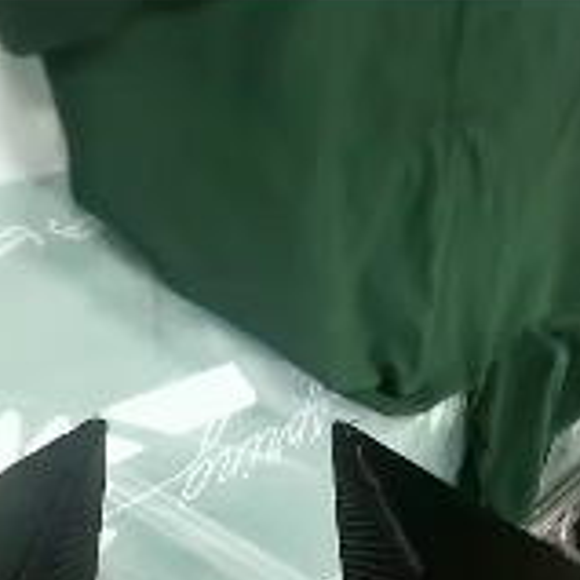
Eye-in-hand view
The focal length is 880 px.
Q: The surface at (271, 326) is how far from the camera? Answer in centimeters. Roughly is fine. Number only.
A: 35
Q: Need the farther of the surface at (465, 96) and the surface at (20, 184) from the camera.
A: surface at (465, 96)
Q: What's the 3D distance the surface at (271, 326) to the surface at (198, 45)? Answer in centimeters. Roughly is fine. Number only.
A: 12
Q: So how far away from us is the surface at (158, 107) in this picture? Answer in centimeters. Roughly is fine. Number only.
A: 28
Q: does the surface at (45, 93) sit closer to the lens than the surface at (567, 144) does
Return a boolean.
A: True
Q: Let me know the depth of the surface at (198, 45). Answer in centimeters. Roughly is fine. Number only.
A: 29
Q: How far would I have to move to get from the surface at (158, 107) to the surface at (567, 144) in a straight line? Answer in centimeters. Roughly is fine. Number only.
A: 34
